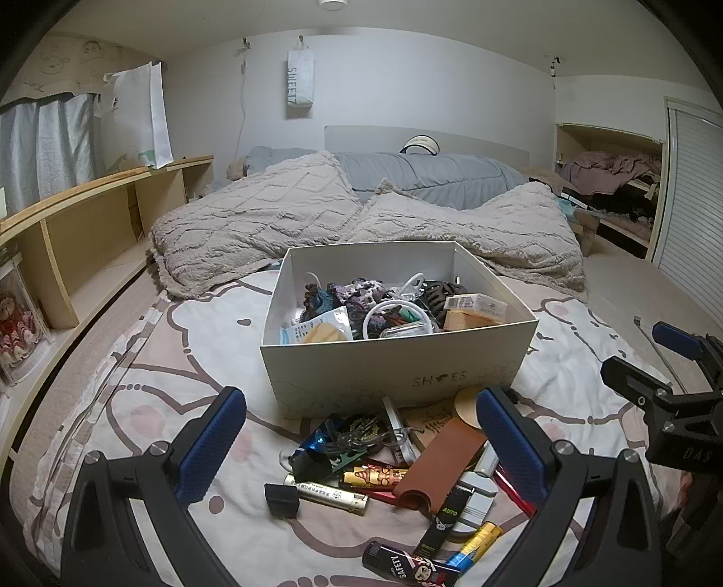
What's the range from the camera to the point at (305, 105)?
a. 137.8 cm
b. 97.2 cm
b
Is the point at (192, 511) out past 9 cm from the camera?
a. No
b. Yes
b
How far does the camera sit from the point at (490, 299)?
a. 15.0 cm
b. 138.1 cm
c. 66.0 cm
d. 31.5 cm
d
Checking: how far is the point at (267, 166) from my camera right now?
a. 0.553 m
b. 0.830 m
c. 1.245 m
b
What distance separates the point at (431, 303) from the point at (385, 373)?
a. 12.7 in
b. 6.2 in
b
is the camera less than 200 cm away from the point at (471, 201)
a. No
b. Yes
b
